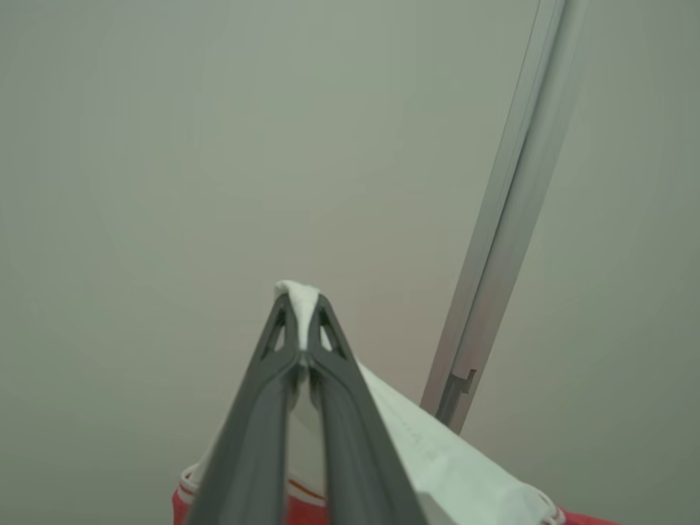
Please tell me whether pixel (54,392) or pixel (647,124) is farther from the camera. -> pixel (647,124)
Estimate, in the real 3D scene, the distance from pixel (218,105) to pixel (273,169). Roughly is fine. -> 8 cm
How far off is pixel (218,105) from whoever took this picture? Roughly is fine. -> 34 cm
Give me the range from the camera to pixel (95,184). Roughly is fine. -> 32 cm
